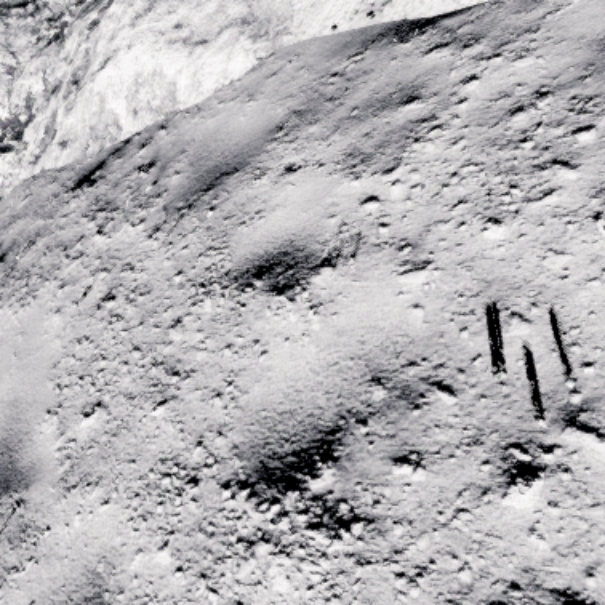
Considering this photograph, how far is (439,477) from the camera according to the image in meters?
1.98

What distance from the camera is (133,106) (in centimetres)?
503

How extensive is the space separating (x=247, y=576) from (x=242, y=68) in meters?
3.89

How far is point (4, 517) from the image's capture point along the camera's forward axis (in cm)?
296

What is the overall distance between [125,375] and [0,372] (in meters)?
1.50

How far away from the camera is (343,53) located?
11.9 feet

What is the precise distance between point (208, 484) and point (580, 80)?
8.26 feet

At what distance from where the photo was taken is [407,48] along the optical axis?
3291 millimetres

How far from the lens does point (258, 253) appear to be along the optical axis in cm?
301

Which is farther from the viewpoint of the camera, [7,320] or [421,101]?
[7,320]

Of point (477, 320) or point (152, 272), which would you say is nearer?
point (477, 320)

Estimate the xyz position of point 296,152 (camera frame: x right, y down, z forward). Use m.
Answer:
(-0.05, -0.97, 3.29)

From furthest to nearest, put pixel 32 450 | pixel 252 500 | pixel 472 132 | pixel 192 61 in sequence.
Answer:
pixel 192 61, pixel 32 450, pixel 472 132, pixel 252 500

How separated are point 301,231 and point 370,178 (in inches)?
18.4

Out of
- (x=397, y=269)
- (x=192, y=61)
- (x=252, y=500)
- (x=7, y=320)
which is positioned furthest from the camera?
(x=192, y=61)

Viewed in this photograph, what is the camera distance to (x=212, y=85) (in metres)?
4.48

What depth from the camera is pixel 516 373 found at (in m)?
2.03

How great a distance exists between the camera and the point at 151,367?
2978 mm

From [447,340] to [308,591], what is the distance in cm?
110

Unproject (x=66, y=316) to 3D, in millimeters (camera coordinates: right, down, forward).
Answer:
(-1822, 101, 3713)

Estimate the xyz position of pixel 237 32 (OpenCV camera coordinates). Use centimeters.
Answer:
(-61, -250, 455)

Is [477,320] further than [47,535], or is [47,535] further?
[47,535]

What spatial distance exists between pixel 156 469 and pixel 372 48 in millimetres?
2986
